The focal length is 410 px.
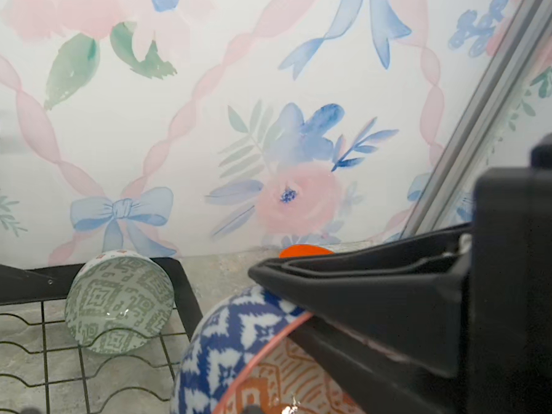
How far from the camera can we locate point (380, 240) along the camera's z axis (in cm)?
80.9

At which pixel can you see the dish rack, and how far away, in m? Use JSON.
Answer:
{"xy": [20, 277], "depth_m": 0.392}

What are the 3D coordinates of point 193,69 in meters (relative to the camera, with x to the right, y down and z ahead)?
(-0.097, -0.152, 0.478)

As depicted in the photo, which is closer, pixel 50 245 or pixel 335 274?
pixel 335 274

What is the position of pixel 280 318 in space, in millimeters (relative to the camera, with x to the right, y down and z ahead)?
(0, 35, 146)

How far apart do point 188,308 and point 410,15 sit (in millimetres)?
434

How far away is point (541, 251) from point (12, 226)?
20.66 inches

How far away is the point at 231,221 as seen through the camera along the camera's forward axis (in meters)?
0.632

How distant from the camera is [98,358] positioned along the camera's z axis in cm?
40.4

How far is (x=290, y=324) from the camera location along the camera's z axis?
0.473 feet

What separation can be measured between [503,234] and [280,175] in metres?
0.533

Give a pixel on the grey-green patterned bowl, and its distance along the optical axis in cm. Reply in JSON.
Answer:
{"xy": [120, 301], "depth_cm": 46.0}

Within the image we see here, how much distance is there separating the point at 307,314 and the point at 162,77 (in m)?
0.388

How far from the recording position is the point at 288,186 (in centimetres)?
64.7

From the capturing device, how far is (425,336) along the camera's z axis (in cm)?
11.4

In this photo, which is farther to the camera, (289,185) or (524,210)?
(289,185)

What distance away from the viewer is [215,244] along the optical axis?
2.099ft

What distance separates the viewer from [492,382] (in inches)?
4.20

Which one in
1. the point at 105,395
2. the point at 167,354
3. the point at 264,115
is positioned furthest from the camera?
the point at 264,115

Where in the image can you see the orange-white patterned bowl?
[264,375]
